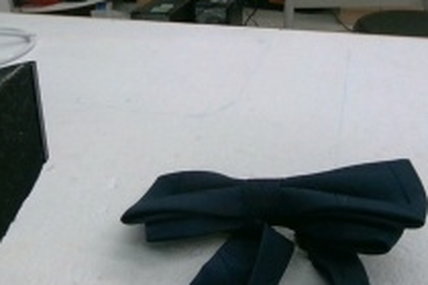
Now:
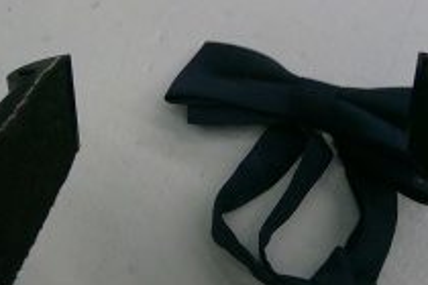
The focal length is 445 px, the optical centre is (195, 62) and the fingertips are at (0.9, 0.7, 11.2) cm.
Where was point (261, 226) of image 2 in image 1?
out of view
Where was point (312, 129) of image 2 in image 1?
[269, 224]
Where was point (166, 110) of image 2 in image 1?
[125, 243]
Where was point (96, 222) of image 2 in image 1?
out of view
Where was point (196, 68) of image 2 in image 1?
[151, 194]
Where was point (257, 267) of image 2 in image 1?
out of view
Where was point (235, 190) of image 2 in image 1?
out of view
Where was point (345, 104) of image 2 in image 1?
[292, 189]
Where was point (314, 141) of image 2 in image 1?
[270, 232]
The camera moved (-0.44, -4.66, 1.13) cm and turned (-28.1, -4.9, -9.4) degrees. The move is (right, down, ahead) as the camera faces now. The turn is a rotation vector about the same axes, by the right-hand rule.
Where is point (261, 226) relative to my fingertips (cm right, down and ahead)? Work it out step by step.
In image 1: out of view, so can't triangulate
Estimated depth ~ 16.1 cm
Right of the camera = (x - centre x) * depth / focal length = (261 - 195) * 16.1 / 445 = 2.4 cm
Down from the camera = (y - centre y) * depth / focal length = (226 - 62) * 16.1 / 445 = 5.9 cm
Offset = (right, down, depth) - fingertips = (2.4, 5.9, 16.1) - (0.9, 0.7, 11.2) = (1.5, 5.2, 4.9) cm
Would the fingertips close on that exact spot? no
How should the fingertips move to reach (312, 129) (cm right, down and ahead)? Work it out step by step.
In image 1: (269, 224)
Lens distortion: small
Corrected for the turn = (269, 224) rotated by (28.1, 4.9, 9.4) degrees = (295, 13)
Disparity in y = 13 - 129 = -116 px
Pixels from centre = 13 - 62 = -49 px
Depth = (focal length * move down - pixels from centre * move ahead) / disparity = (445 * (-4.66) - (-49) * 1.13) / (-116) = (-2073.7 - (-55.37)) / (-116) = -2018.33 / (-116) = 17.4 cm
Right of the camera = (x - centre x) * depth / focal length = (312 - 195) * 17.4 / 445 = 4.6 cm
Down from the camera = (y - centre y) * depth / focal length = (129 - 62) * 17.4 / 445 = 2.6 cm
Offset = (right, down, depth) - fingertips = (4.6, 2.6, 17.4) - (0.9, 0.7, 11.2) = (3.7, 1.9, 6.2) cm
Would the fingertips close on that exact spot? no
